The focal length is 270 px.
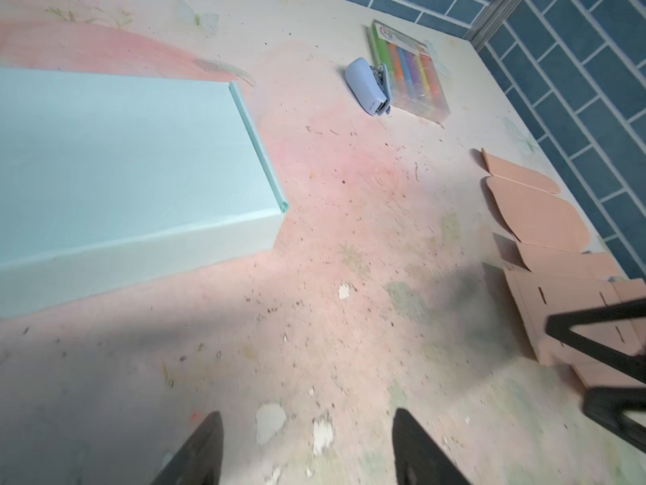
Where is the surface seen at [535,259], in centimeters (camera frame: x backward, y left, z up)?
(-37.1, -27.4, -2.3)

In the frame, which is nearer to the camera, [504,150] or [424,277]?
[424,277]

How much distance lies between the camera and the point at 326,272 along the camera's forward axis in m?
0.22

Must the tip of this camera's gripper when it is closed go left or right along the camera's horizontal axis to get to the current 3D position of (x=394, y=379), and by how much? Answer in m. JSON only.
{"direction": "right", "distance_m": 0.060}

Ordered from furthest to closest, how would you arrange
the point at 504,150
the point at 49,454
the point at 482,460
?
the point at 504,150, the point at 482,460, the point at 49,454

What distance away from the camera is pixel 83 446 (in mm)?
114

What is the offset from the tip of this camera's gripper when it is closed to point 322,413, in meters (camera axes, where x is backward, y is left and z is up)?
(-0.080, -0.006, -0.046)

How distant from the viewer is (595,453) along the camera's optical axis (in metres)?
0.27

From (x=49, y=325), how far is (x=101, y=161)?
83 millimetres

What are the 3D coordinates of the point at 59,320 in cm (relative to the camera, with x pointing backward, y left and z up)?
(-13.1, 13.9, -3.8)

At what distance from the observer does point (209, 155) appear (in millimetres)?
166

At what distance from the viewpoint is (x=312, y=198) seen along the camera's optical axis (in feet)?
0.81

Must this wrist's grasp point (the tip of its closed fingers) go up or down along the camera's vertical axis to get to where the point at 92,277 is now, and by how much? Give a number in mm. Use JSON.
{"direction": "up", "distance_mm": 42}

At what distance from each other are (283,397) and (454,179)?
1.068 ft

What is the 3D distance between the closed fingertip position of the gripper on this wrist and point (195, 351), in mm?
94

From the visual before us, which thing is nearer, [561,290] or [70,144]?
[70,144]

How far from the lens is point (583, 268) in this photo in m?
0.42

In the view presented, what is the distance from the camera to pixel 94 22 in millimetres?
225

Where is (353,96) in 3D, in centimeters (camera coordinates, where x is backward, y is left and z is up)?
(-34.7, -3.4, 16.3)

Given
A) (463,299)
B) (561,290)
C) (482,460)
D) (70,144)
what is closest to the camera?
(70,144)

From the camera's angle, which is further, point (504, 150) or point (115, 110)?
point (504, 150)

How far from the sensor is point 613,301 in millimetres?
417

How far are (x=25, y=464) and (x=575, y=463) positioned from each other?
40.6 cm

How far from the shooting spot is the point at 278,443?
0.15m

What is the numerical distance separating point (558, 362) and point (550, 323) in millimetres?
115

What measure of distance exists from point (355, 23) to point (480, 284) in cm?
39.1

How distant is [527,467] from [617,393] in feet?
0.44
